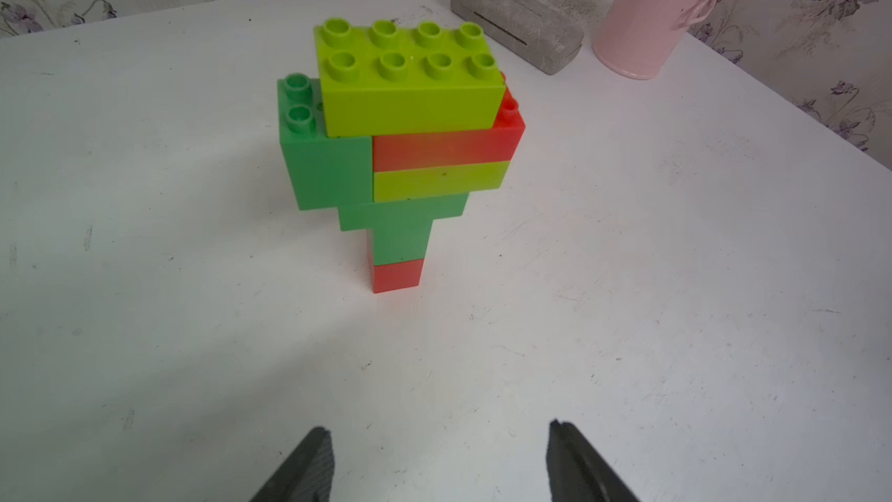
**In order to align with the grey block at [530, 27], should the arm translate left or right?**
right

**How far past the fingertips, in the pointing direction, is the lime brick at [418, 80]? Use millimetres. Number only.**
65

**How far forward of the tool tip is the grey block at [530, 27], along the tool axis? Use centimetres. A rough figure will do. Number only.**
39

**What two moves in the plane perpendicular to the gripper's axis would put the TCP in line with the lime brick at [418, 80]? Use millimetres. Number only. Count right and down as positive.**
-9, -81

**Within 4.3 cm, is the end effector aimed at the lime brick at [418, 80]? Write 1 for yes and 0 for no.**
0

